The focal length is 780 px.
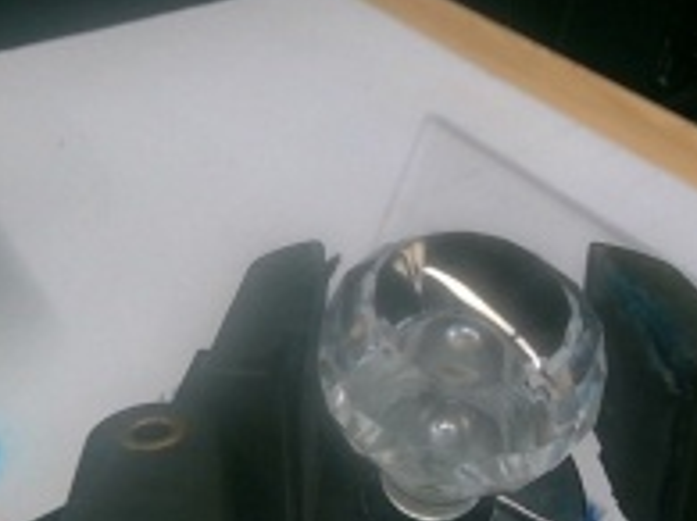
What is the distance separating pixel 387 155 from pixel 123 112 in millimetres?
158

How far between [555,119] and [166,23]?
0.920 feet

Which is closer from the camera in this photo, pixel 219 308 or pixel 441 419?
pixel 441 419

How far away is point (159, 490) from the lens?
0.06 meters

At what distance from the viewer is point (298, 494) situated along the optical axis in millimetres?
81

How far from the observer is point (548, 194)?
0.866 ft

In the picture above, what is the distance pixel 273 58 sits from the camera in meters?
0.53

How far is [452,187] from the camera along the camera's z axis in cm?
29.1

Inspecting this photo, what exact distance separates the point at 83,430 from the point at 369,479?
0.700 feet

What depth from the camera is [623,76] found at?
1607 millimetres

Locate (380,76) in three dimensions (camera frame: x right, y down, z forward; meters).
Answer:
(0.022, -0.121, 0.515)

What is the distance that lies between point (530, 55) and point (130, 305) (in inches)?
15.12

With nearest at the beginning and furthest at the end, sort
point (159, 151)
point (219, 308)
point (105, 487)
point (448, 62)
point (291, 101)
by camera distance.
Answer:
1. point (105, 487)
2. point (219, 308)
3. point (159, 151)
4. point (291, 101)
5. point (448, 62)

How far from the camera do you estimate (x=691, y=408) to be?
7.3cm

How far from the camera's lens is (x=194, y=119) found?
46.2 centimetres

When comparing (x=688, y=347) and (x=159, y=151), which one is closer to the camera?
(x=688, y=347)

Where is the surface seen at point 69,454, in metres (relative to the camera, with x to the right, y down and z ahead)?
(-0.099, 0.070, 0.282)

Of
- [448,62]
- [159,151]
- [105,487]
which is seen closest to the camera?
[105,487]

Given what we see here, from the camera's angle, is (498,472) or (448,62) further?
(448,62)

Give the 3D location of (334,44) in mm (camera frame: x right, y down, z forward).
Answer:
(-9, -151, 549)

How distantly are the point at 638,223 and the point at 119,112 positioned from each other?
300 mm

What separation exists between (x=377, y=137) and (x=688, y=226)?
0.592ft

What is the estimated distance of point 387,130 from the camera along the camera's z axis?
1.521ft
